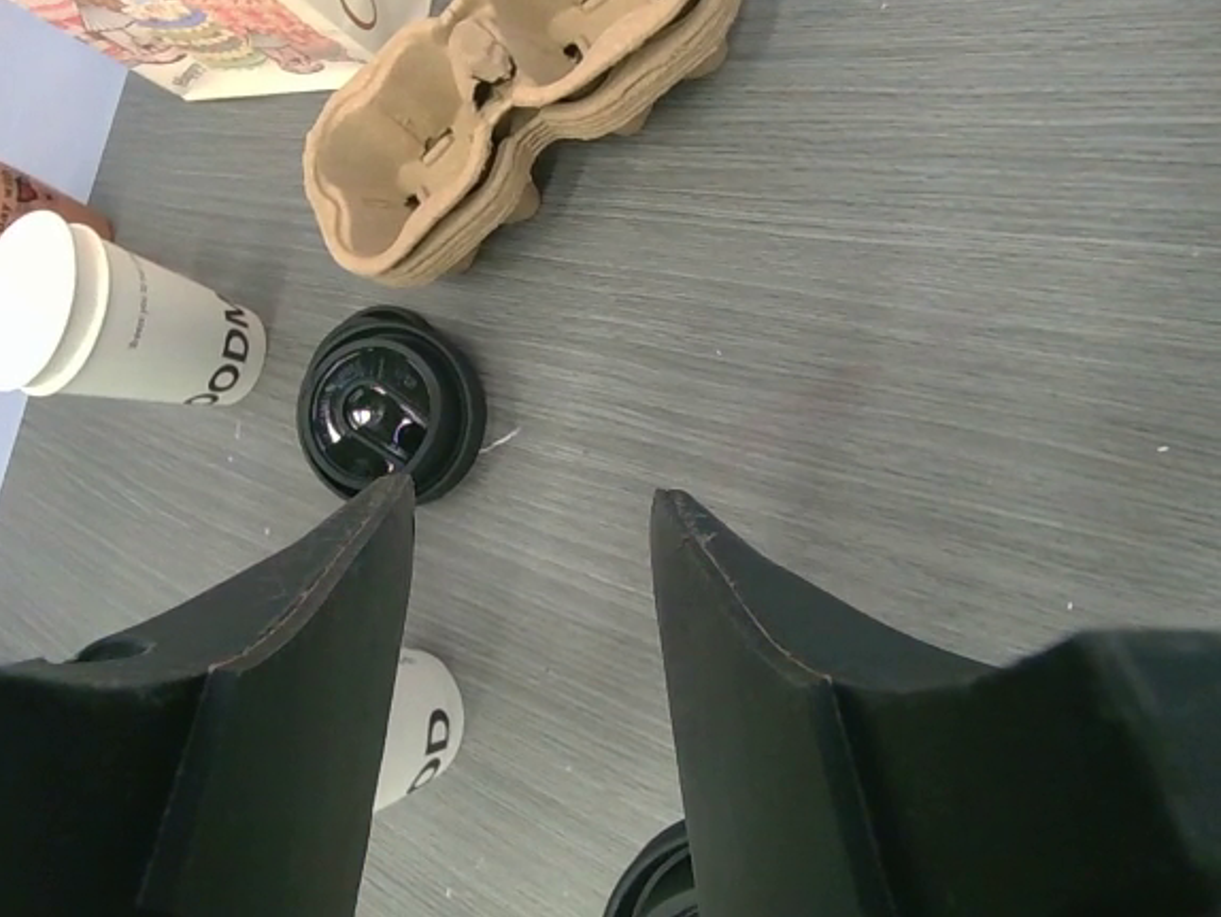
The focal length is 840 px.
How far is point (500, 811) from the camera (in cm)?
36.2
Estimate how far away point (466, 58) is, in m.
0.34
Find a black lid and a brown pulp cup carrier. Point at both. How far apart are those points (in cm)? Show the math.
Black lid: at (392, 396), depth ~ 38.0 cm
Brown pulp cup carrier: at (590, 7), depth ~ 36.8 cm
Gap across the image ~ 19.5 cm
Depth gap = 38.0 - 36.8 = 1.2 cm
Total distance = sqrt(gap across the image**2 + depth gap**2) = sqrt(19.5**2 + 1.2**2) = 19.5 cm
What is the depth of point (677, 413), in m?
0.35
